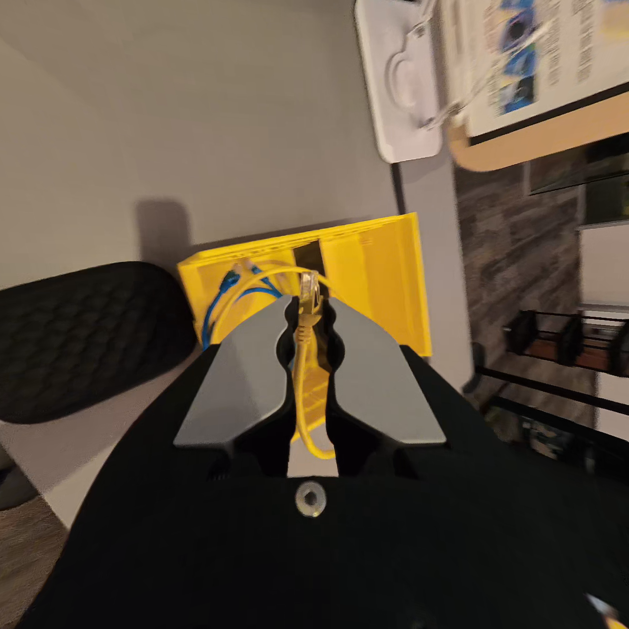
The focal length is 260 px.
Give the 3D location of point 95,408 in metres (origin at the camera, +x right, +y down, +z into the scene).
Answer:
(-0.232, 0.099, 0.279)

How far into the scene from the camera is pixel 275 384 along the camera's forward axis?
0.260ft

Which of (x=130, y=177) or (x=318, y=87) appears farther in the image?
(x=318, y=87)

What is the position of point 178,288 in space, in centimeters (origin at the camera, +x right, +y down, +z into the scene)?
(-15.4, -2.9, 29.9)

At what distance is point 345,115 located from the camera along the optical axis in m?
0.397

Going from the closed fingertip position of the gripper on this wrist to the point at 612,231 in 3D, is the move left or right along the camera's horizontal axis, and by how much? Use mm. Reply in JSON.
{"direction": "right", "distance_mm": 3134}

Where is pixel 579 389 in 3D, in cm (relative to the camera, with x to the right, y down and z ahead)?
(367.4, 103.2, 365.6)

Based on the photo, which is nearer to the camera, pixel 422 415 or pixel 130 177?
pixel 422 415

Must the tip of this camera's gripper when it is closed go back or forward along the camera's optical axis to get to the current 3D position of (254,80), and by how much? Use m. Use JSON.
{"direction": "forward", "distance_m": 0.179}

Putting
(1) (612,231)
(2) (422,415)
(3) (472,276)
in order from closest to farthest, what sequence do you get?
(2) (422,415)
(3) (472,276)
(1) (612,231)

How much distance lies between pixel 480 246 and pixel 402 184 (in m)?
1.833

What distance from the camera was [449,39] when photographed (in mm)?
297

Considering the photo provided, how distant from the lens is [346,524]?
4.7 cm

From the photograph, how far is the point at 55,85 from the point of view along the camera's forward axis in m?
0.237

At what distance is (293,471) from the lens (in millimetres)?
424

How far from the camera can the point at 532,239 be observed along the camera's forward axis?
93.69 inches

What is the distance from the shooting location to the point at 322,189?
39.2 cm

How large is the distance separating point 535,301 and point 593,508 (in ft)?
7.264

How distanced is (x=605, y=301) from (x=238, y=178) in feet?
14.437

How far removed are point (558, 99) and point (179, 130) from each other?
1.334 ft

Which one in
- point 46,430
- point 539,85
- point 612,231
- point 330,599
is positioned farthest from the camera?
point 612,231

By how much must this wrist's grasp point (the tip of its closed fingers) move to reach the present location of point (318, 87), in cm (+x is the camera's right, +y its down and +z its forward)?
(0.8, -31.0, 22.4)

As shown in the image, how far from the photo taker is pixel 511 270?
223.1cm

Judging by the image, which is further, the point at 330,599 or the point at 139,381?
the point at 139,381

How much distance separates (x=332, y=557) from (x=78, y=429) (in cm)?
34.8

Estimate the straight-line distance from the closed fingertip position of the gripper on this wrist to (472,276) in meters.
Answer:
2.148
